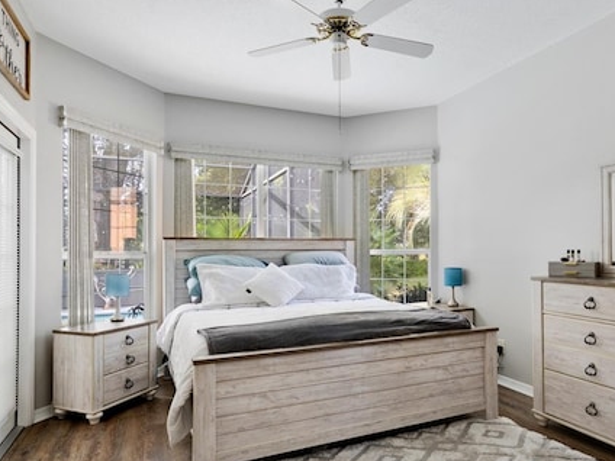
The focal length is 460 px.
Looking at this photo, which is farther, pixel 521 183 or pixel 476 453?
pixel 521 183

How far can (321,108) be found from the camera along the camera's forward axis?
492 cm

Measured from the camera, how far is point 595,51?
3020mm

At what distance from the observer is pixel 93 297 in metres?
3.74

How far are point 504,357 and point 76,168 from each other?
3783 millimetres

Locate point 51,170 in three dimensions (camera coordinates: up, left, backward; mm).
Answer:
(425, 1825, -3546)

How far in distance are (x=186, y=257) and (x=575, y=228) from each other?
10.7 ft

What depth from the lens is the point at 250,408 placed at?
7.79 ft

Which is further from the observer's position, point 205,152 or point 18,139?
point 205,152

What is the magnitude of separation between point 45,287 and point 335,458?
7.82ft

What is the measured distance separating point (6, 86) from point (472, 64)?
3.22 meters

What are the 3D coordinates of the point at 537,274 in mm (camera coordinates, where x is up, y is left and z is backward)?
(-344, -1788, -3431)

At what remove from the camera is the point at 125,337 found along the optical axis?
343 cm

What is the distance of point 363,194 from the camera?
505cm

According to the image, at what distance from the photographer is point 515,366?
370 cm

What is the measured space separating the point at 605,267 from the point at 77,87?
3999mm

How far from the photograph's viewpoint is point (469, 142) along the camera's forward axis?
4.27 meters

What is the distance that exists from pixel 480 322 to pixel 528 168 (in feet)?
4.76

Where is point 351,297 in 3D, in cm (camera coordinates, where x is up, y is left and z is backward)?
(-61, -40, -410)

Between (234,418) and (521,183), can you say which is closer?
(234,418)

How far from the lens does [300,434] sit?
8.06 ft

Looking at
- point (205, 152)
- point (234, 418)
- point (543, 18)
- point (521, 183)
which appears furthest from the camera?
point (205, 152)

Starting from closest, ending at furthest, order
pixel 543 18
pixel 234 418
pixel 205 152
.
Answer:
pixel 234 418
pixel 543 18
pixel 205 152
